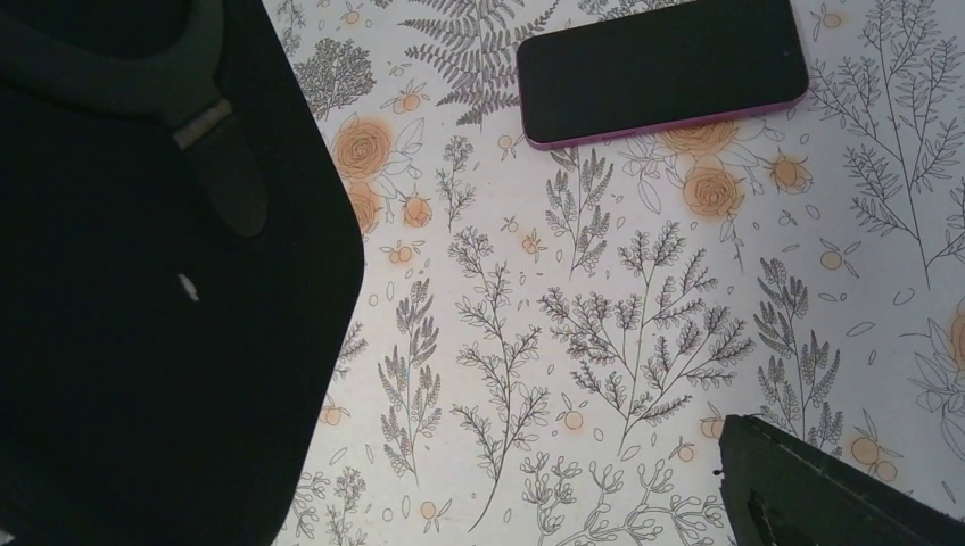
Q: Where is the phone relative to my fingertips, in my own frame?
A: Right 10.4 centimeters, up 6.4 centimeters, forward 21.7 centimeters.
